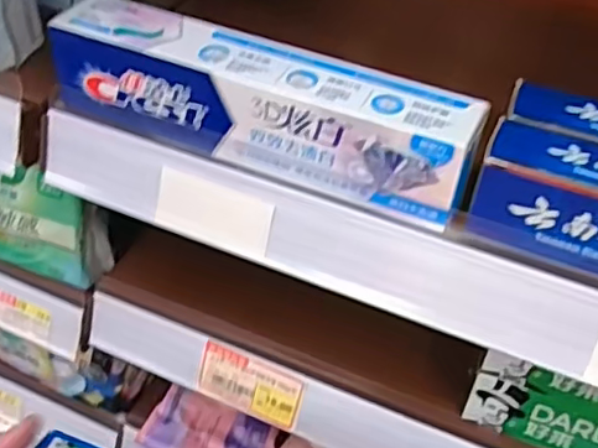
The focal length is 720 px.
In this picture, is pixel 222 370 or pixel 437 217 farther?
pixel 222 370

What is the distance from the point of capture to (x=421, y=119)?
1.025ft

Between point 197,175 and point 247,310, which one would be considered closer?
point 197,175

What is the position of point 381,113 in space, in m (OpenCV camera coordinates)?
(0.036, -0.049, 0.317)

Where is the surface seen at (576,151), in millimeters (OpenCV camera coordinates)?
(117, -31, 304)

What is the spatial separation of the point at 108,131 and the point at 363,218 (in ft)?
0.47

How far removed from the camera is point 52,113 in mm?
385

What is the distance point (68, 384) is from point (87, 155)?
29.6 centimetres

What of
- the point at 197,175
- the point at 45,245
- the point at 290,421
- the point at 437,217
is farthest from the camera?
the point at 45,245

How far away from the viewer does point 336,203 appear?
0.34 meters

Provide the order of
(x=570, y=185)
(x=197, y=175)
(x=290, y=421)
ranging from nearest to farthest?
(x=570, y=185)
(x=197, y=175)
(x=290, y=421)

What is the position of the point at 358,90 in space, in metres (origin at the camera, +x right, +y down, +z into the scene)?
(0.027, -0.060, 0.326)

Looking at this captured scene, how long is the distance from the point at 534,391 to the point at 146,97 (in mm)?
260

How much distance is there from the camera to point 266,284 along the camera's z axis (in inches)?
20.45

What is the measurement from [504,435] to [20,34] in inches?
14.43

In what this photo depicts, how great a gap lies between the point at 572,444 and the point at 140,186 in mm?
280

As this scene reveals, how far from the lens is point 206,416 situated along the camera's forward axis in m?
0.60

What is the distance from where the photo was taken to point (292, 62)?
339mm

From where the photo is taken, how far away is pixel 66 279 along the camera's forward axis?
1.702 ft

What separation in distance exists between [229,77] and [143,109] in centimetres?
5.9

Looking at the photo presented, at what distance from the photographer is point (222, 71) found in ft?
1.10

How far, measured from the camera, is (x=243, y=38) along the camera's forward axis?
35.4cm

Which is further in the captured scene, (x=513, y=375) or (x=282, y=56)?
(x=513, y=375)
